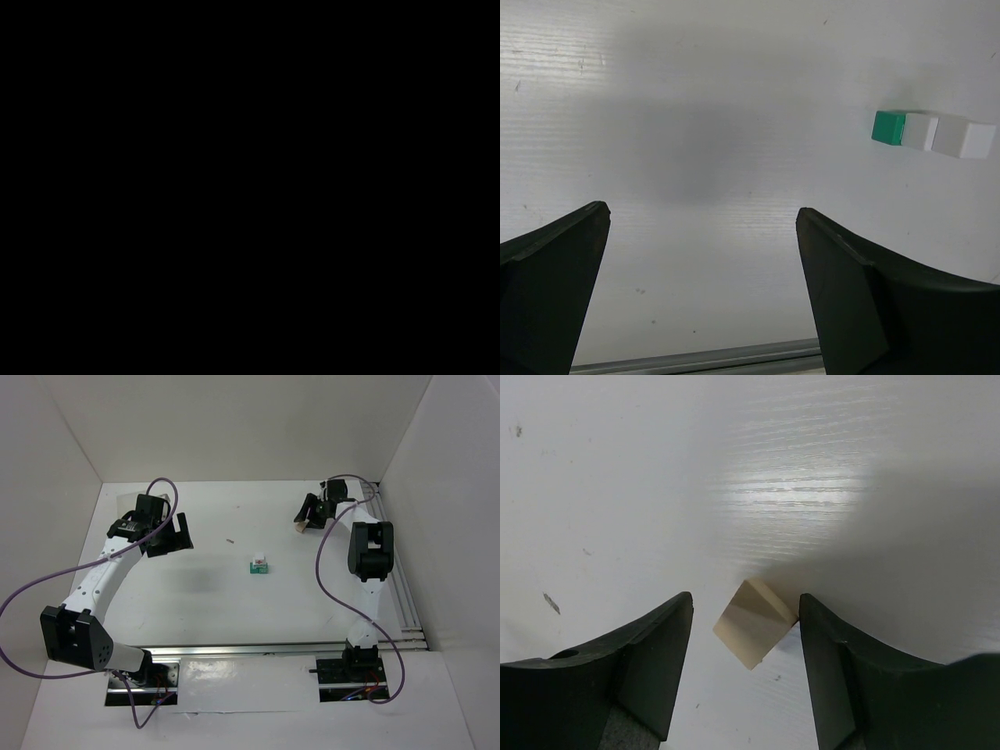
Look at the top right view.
the white cube located at <949, 137> sideways distance from gripper: Right 20.2 cm
the teal cube located at <889, 127> separation from fingertips: 26.4 cm
gripper advance to level with the white cube located at <949, 137>: 13.0 cm
